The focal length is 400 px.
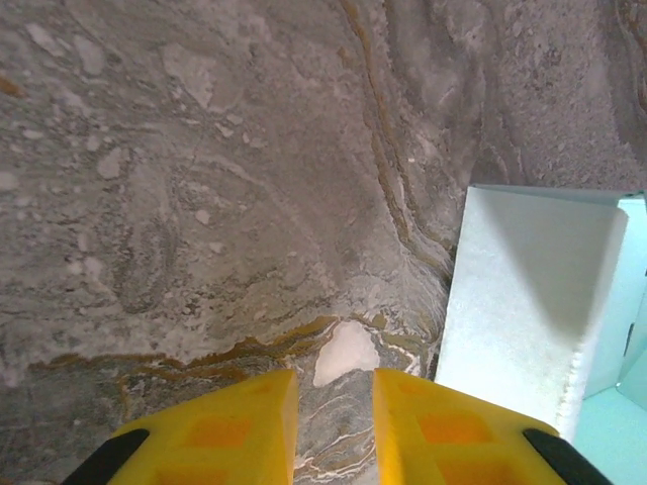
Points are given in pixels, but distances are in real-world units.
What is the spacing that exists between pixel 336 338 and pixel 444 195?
0.05m

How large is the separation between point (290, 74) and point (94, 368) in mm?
69

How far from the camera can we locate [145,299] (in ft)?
0.25

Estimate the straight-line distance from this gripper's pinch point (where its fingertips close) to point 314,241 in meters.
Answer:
0.04

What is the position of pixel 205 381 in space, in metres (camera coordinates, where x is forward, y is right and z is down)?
(0.087, -0.027, 0.030)

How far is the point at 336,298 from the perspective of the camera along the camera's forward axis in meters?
0.10

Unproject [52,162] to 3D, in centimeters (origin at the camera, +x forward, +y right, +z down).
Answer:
(6.3, -4.5, -1.3)

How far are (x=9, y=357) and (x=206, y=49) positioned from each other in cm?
6.3

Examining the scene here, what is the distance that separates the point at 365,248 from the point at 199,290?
0.04 meters

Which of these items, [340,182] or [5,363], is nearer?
[5,363]

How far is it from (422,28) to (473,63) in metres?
0.02

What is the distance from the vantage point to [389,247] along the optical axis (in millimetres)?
105

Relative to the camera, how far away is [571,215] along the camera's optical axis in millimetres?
82

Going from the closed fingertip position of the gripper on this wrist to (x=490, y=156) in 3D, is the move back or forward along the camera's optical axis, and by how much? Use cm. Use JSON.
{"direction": "forward", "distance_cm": 2.5}

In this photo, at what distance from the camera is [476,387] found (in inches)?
4.33

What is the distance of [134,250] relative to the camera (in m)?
0.07

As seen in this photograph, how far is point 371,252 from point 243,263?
0.113 feet

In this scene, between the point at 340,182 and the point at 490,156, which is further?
the point at 490,156

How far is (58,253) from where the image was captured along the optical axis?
67 mm

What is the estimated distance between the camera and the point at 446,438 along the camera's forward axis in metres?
0.07

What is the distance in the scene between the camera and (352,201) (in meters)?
0.10

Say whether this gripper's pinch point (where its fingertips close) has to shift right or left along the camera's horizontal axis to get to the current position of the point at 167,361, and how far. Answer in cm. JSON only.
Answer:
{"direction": "left", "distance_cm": 3.4}

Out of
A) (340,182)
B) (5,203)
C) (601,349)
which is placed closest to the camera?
(5,203)

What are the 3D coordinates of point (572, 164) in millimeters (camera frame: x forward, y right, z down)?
(142, 88, -28)

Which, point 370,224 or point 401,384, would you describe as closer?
point 401,384

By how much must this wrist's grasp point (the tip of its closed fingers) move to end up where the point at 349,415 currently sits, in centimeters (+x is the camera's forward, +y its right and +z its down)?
(2.0, 0.5, 1.4)

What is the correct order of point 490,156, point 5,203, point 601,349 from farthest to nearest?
1. point 601,349
2. point 490,156
3. point 5,203
